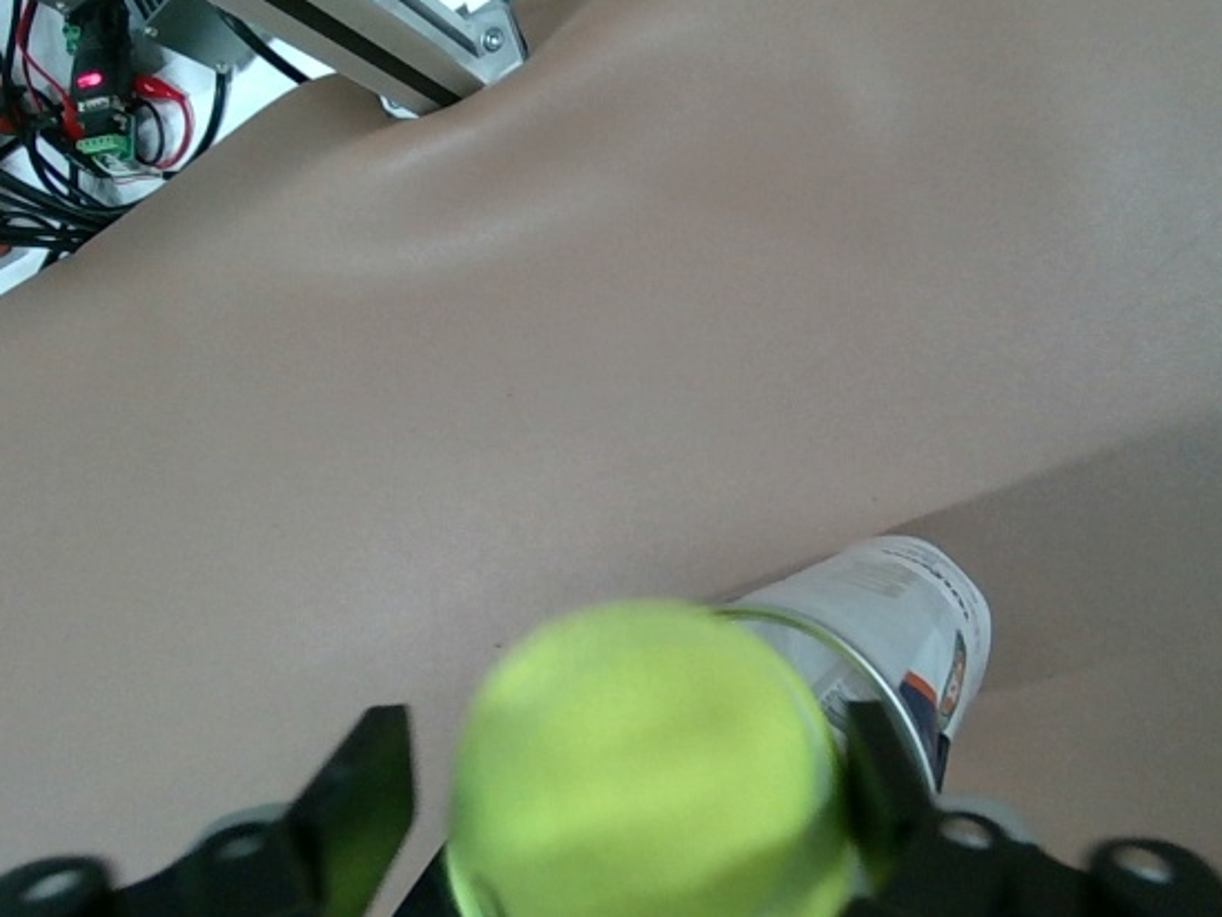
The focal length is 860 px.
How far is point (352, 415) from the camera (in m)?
0.452
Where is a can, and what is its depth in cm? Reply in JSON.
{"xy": [884, 622], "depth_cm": 20.1}
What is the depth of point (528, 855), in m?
0.128
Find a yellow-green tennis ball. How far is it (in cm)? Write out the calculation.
Pixel: (646, 800)
Edge pixels: (455, 773), (838, 773)
Apparent span = 838 - 455 = 383 px
Actual span: about 6.2 cm
Distance from the camera = focal length * actual span / apparent span = 860 * 6.2 / 383 = 13.9 cm
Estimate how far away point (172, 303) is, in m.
0.493
